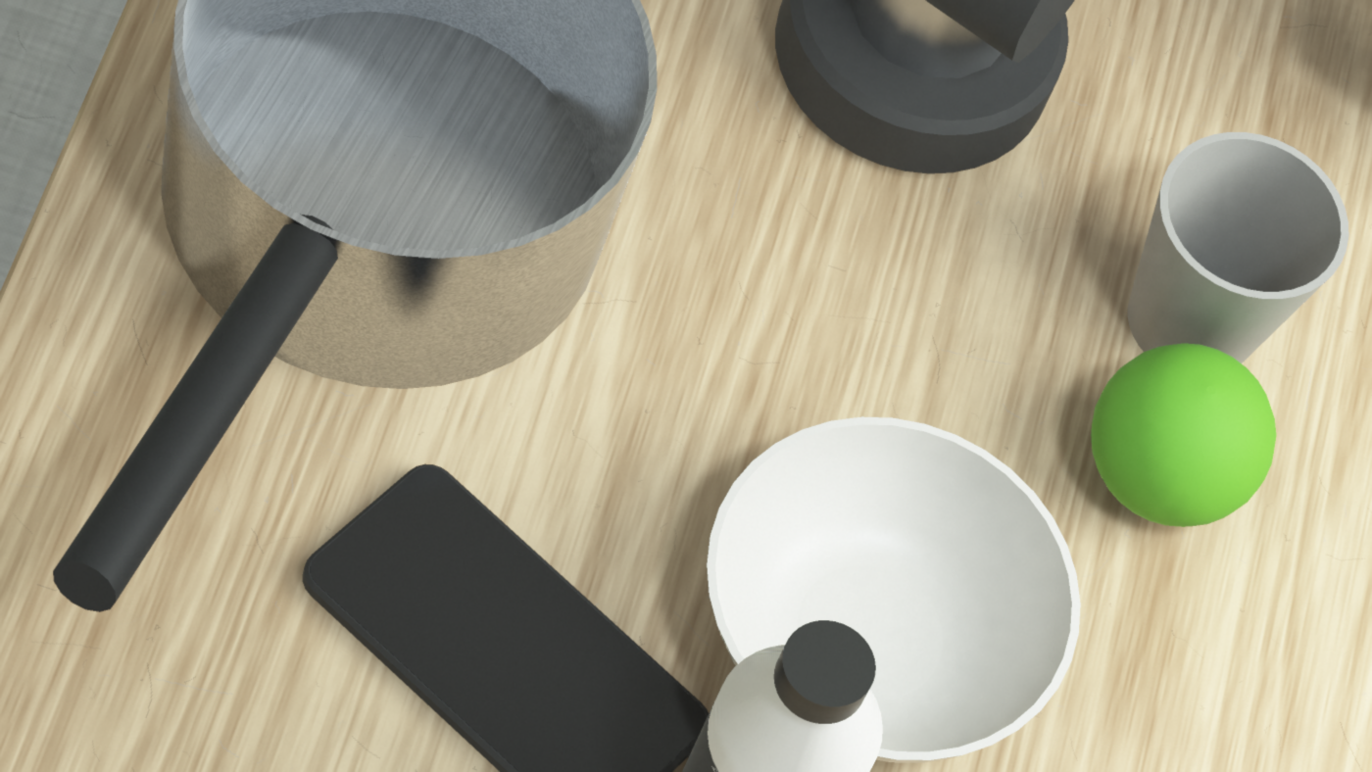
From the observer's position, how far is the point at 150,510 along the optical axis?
122.0cm

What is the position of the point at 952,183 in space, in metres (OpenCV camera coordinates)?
(0.102, -0.078, 1.486)

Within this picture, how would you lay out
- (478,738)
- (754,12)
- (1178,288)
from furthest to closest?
1. (754,12)
2. (1178,288)
3. (478,738)

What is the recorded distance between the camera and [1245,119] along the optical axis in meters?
1.528

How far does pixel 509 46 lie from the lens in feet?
4.817

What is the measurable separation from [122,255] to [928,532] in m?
0.307

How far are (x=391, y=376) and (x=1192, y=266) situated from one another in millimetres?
290

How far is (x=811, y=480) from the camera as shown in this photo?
138.3cm

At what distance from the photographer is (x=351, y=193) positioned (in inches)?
56.22

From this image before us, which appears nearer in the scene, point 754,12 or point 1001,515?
point 1001,515

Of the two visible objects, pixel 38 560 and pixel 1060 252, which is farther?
pixel 1060 252

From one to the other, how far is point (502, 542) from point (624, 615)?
5.0cm

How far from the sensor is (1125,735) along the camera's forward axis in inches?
54.41

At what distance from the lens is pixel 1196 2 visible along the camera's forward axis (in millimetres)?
1553

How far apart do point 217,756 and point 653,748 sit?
149mm

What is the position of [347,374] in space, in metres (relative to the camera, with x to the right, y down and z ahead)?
(-0.121, -0.004, 1.388)

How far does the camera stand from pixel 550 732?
133.1cm
